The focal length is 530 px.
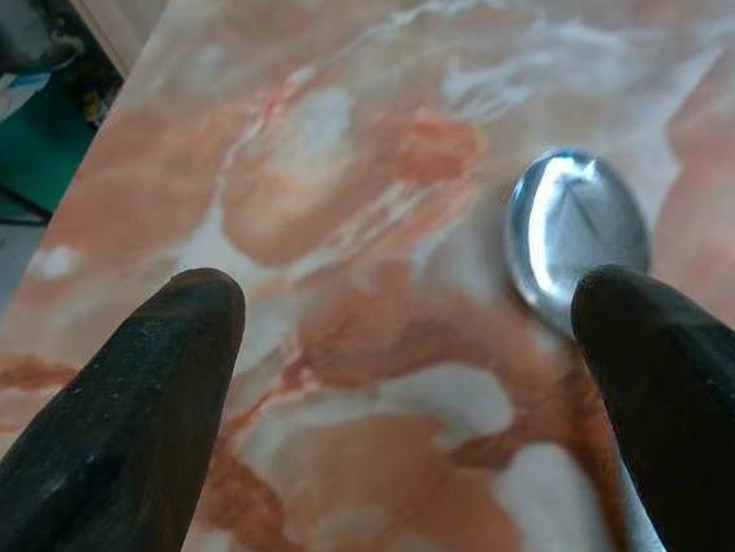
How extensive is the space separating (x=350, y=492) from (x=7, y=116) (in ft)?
4.416

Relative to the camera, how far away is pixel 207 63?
0.889 feet

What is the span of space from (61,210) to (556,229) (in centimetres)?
20.1

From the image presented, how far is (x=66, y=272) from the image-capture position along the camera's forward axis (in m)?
0.201

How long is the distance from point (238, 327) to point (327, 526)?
0.064 metres

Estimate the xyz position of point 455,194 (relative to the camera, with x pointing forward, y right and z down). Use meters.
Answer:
(0.183, 0.031, -0.029)

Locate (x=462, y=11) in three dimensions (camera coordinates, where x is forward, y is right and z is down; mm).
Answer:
(252, 47, -131)

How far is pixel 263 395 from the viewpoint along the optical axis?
154mm

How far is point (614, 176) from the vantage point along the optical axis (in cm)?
14.8

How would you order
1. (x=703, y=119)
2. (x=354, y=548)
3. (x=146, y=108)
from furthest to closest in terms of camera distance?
(x=146, y=108) → (x=703, y=119) → (x=354, y=548)

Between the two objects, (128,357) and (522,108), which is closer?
(128,357)

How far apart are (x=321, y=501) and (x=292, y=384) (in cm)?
3.4

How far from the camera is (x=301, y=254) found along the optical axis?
0.182m

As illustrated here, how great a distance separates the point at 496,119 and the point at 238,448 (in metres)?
0.150

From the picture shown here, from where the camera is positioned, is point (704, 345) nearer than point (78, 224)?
Yes

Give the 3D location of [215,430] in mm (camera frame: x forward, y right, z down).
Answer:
(85, -25, 25)

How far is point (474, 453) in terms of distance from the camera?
132mm

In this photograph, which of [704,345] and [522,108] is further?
[522,108]

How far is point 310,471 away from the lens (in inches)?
5.44

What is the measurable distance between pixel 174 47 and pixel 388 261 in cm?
20.4

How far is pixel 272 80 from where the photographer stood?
249 millimetres

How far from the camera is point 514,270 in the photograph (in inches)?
5.90

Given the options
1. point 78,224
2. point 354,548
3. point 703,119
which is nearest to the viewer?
point 354,548
